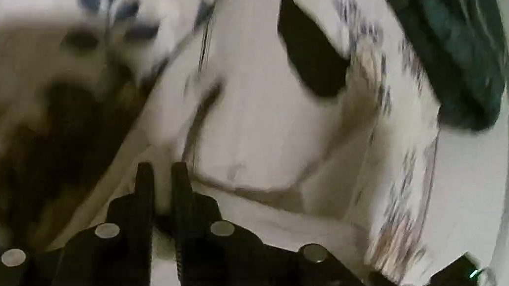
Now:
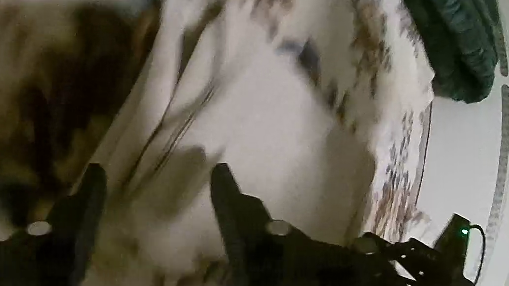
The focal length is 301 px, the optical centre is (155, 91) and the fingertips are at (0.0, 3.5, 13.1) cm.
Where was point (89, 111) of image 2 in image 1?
[61, 182]
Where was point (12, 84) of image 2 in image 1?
out of view
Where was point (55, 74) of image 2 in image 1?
[29, 148]
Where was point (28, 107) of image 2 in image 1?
[6, 175]
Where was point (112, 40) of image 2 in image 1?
[82, 117]
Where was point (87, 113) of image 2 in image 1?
[59, 185]
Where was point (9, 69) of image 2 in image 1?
out of view
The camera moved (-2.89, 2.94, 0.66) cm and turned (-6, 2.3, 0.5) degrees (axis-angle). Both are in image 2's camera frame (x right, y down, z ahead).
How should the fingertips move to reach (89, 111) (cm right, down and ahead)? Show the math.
In image 1: (61, 182)
Lens distortion: too large to triangulate
Depth by eye ~ 18.4 cm
Right of the camera = (x - centre x) * depth / focal length = (89 - 155) * 18.4 / 301 = -4.0 cm
Down from the camera = (y - centre y) * depth / focal length = (111 - 91) * 18.4 / 301 = 1.2 cm
From the fingertips = (right, down, depth) - fingertips = (-4.0, 1.2, 18.4) - (0.0, 3.5, 13.1) = (-4.0, -2.3, 5.3) cm
Would closing now pinch that exact spot? no
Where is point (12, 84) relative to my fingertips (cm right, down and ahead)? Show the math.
In image 1: out of view, so can't triangulate
Depth by eye ~ 16.1 cm
Right of the camera ~ -8.3 cm
Down from the camera ~ -0.4 cm
From the fingertips = (right, down, depth) - fingertips = (-8.3, -0.4, 16.1) - (0.0, 3.5, 13.1) = (-8.3, -3.9, 3.0) cm
Would closing now pinch that exact spot? no
